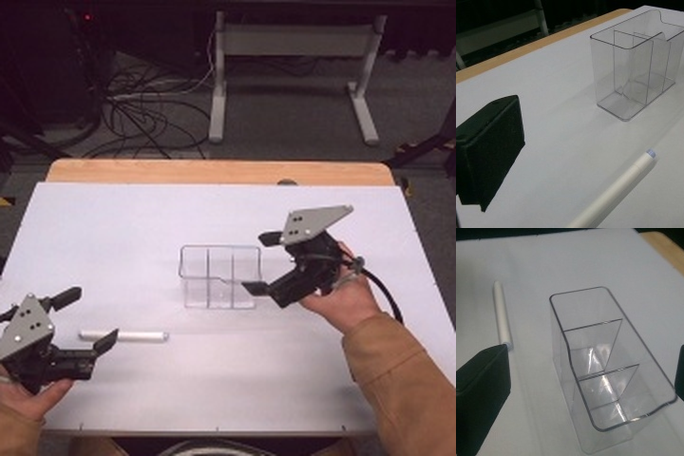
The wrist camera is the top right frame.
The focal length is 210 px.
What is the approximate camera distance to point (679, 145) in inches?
8.95

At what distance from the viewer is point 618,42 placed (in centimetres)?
26.0

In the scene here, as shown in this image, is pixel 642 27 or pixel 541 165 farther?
pixel 642 27

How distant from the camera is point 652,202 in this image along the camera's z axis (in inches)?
7.35

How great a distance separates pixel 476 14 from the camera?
1952 mm

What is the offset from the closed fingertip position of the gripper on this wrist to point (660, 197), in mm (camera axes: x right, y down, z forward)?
(63, 78, 78)

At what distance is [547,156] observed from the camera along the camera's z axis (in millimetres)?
252

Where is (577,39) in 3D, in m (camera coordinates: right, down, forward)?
(0.021, -0.184, 0.509)

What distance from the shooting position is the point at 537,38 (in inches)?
93.14

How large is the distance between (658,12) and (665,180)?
23.2 cm

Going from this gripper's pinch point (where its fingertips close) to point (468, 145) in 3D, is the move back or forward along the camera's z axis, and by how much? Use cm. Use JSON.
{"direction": "back", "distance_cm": 4.1}

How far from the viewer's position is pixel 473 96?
380 mm

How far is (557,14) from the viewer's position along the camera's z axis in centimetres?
248.8

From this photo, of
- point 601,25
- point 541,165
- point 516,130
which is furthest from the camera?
point 601,25

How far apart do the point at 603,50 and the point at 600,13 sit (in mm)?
1477

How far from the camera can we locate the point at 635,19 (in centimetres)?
27.5

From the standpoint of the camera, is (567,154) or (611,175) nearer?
(611,175)

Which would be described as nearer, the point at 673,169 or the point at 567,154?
the point at 673,169

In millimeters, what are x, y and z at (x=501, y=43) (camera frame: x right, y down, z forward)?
(-678, -717, 2183)

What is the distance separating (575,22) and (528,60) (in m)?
2.433

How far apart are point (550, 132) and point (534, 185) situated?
0.078m

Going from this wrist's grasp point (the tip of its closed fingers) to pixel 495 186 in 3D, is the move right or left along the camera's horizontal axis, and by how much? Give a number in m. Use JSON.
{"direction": "left", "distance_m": 0.052}

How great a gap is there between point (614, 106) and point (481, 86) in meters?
0.262

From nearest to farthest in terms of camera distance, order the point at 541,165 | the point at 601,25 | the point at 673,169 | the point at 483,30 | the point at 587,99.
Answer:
1. the point at 673,169
2. the point at 541,165
3. the point at 587,99
4. the point at 601,25
5. the point at 483,30

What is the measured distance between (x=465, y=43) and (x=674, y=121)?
1.715 meters

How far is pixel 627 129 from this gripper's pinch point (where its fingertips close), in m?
0.161

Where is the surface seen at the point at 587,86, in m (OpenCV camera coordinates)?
(0.031, -0.046, 0.349)
